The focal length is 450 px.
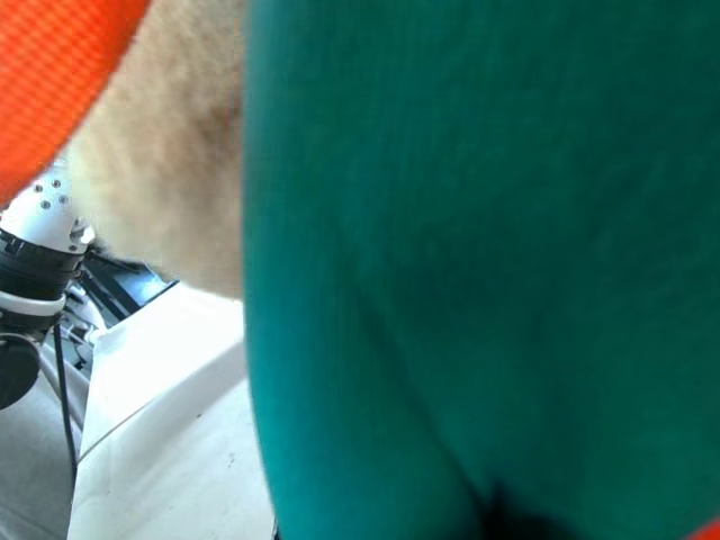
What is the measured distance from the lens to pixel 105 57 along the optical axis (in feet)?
0.243

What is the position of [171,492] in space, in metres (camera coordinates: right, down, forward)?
(-0.115, 0.140, 0.276)

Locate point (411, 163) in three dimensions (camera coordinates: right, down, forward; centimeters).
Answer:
(0.6, -1.2, 4.9)

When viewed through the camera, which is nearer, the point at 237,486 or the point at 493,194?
the point at 493,194

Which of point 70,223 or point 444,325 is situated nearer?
point 444,325

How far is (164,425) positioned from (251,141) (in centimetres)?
34.5

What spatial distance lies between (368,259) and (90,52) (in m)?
0.060

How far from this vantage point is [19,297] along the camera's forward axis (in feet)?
0.974

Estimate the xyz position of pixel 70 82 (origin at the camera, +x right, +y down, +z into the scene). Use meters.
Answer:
(-0.047, -0.031, 0.072)

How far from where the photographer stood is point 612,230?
0.047 metres

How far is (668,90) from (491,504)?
54 millimetres

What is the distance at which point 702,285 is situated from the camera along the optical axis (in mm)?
47

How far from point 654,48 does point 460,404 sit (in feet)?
0.144

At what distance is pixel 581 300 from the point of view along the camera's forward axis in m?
0.050

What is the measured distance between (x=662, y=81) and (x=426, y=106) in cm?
2.3

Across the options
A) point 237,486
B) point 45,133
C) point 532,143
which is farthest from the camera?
point 237,486

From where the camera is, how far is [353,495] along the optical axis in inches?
2.18

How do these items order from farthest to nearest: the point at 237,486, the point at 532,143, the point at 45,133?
the point at 237,486 > the point at 45,133 > the point at 532,143

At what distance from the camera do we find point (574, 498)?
0.058 metres

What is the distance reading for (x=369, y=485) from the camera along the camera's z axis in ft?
0.181

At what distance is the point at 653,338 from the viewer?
5.0 cm

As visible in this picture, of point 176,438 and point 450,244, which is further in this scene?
point 176,438
